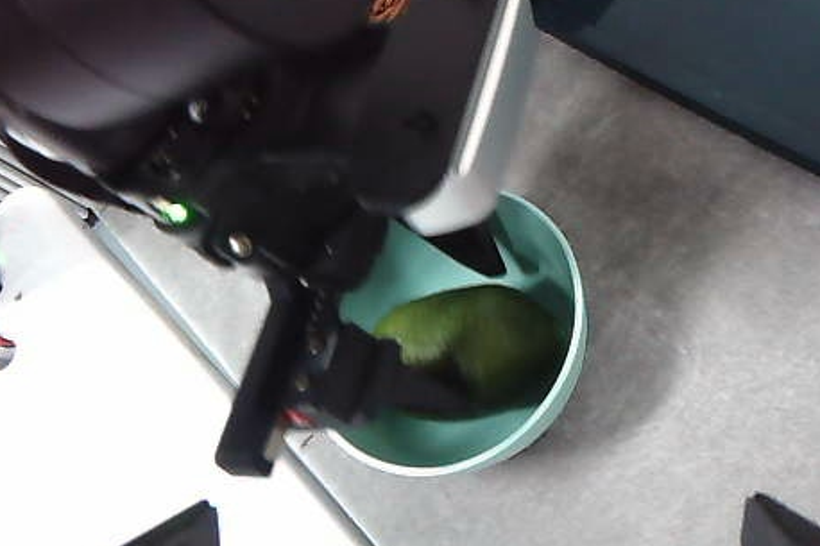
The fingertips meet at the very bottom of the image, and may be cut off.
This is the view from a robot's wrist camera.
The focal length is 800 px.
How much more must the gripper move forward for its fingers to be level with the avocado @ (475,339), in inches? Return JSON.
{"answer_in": 7.1}
